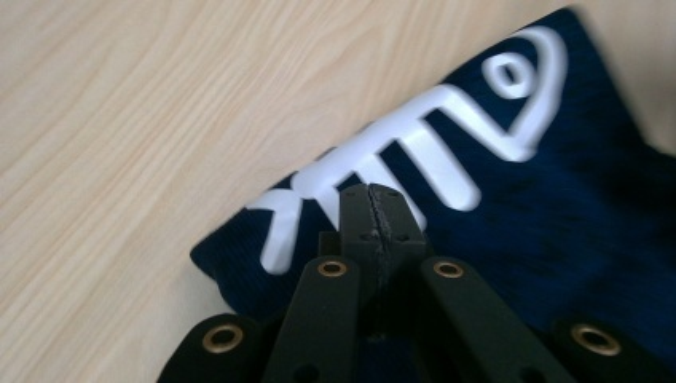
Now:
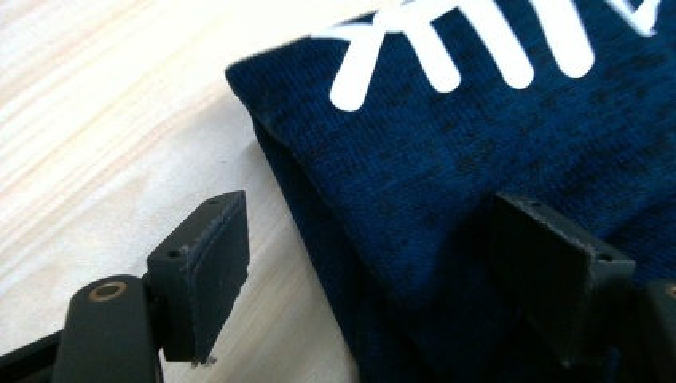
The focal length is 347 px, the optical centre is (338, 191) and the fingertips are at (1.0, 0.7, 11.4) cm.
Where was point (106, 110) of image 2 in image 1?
[100, 283]
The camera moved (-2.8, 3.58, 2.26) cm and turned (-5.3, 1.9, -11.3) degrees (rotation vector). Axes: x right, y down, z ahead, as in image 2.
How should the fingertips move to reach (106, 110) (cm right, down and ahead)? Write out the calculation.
Same point in image 1: (100, 283)
Lens distortion: small
Corrected for the turn = (100, 283) rotated by (5.3, -1.9, 11.3) degrees = (76, 202)
Parallax in y = 202 − 110 = 92 px
Pixels from centre = 202 − 191 = 11 px
Depth = (focal length × move down − pixels from centre × move ahead) / parallax = (347 × 3.58 − 11 × 2.26) / 92 = (1242.26 − 24.86) / 92 = 1217.4 / 92 = 13.2 cm
Right of the camera = (x − centre x) × depth / focal length = (106 − 338) × 13.2 / 347 = -8.8 cm
Down from the camera = (y − centre y) × depth / focal length = (110 − 191) × 13.2 / 347 = -3.1 cm
Offset = (right, down, depth) − fingertips = (-8.8, -3.1, 13.2) − (1.0, 0.7, 11.4) = (-9.8, -3.8, 1.8) cm
Between the fingers? no
